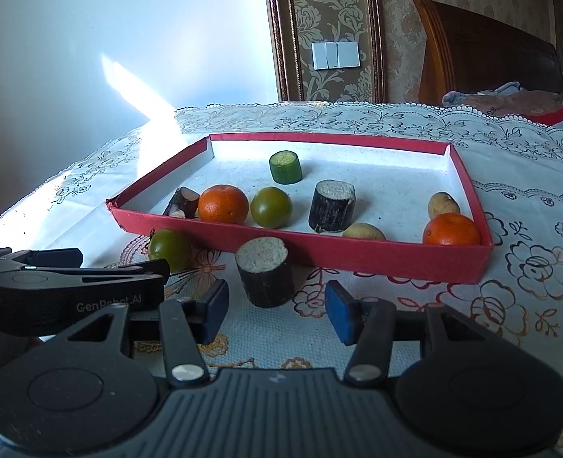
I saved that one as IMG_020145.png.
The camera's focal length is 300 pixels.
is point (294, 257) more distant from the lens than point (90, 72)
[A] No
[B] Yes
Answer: A
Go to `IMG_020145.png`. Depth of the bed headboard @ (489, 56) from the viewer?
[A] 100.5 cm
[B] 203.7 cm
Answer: A
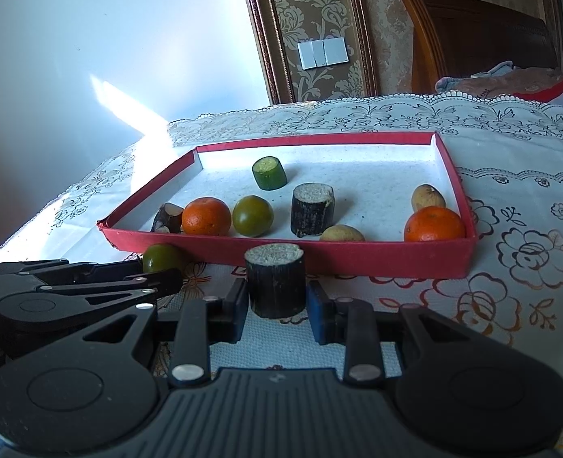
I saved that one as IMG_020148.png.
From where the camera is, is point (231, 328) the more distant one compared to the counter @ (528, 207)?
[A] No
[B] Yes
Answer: A
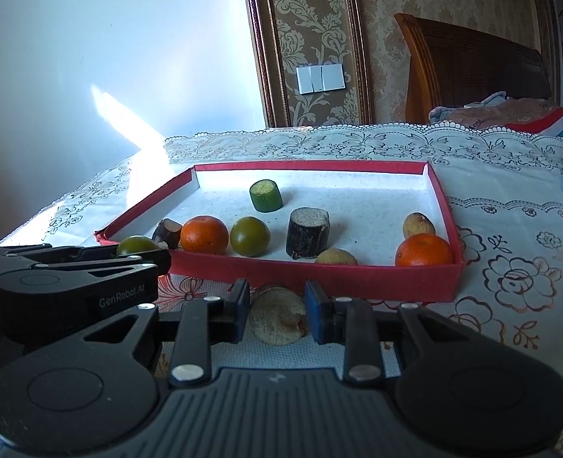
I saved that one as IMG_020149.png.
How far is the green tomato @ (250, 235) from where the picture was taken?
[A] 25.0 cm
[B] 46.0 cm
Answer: A
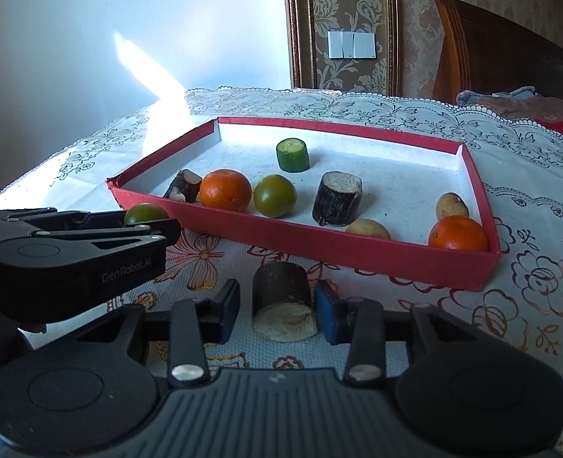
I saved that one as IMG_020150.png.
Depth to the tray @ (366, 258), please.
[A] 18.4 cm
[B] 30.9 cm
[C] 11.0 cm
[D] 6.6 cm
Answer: A
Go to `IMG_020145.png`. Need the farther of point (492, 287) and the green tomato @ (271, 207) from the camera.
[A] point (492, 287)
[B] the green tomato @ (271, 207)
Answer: B
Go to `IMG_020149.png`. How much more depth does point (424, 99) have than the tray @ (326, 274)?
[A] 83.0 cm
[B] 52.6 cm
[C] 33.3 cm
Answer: A
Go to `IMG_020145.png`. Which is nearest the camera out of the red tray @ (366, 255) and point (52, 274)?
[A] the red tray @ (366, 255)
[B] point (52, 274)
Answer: B
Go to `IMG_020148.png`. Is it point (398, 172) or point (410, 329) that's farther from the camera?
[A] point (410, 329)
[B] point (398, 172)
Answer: B
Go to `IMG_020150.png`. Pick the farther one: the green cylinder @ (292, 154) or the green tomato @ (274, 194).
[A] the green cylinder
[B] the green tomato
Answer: A
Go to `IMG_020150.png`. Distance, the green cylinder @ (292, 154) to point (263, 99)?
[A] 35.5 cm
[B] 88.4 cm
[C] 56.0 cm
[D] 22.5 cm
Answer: A
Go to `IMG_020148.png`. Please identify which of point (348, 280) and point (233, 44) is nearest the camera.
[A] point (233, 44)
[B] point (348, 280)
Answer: B
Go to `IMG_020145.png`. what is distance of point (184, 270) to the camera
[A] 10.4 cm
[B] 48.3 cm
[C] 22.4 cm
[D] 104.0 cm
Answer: C
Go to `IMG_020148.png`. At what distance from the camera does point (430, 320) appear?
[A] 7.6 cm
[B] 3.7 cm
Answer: A
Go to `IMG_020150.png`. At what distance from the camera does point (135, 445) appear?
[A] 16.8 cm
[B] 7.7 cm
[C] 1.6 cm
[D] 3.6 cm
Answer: D
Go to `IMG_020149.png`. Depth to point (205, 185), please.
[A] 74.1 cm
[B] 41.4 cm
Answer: B
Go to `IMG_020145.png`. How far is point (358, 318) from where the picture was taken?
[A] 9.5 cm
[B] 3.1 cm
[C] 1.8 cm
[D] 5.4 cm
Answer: A
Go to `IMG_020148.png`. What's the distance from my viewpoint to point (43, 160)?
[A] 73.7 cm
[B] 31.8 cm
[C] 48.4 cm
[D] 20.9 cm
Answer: A
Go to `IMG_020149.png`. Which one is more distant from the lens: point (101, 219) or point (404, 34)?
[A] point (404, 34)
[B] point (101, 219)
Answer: A
